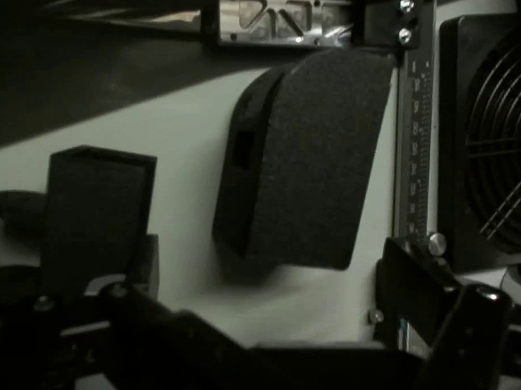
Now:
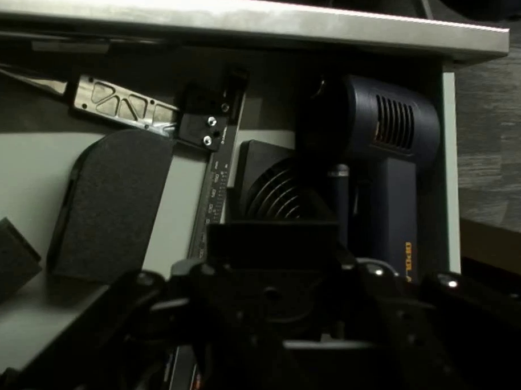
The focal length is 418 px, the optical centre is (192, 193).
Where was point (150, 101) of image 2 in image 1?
[314, 2]
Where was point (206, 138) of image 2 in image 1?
[403, 33]
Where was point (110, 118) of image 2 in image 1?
[267, 44]
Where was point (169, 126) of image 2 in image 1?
[343, 31]
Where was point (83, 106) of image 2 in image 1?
[232, 37]
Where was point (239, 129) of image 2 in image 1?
[437, 6]
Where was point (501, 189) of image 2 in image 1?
out of view
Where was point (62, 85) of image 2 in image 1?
[195, 15]
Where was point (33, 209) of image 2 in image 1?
[197, 187]
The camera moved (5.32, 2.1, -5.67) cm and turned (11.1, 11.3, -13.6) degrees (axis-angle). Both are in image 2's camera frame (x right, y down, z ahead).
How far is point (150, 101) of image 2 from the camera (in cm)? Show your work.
Same point in image 1: (314, 2)
Lens distortion: small
Without the rotation = (314, 2) rotated by (-11.1, -11.3, 13.6) degrees = (252, 119)
Disparity in x = 252 - 150 = 102 px
Pixels from centre = 252 - 192 = 60 px
Depth = (focal length * move right - pixels from centre * move ahead) / disparity = (418 * 5.32 - 60 * (-5.67)) / 102 = (2223.76 - (-340.2)) / 102 = 2563.96 / 102 = 25.1 cm
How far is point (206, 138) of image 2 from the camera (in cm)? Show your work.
Same point in image 1: (403, 33)
Lens distortion: small
Without the rotation = (403, 33) rotated by (-11.1, -11.3, 13.6) degrees = (320, 166)
Disparity in x = 320 - 206 = 114 px
Pixels from centre = 320 - 192 = 128 px
Depth = (focal length * move right - pixels from centre * move ahead) / disparity = (418 * 5.32 - 128 * (-5.67)) / 114 = (2223.76 - (-725.76)) / 114 = 2949.52 / 114 = 25.9 cm
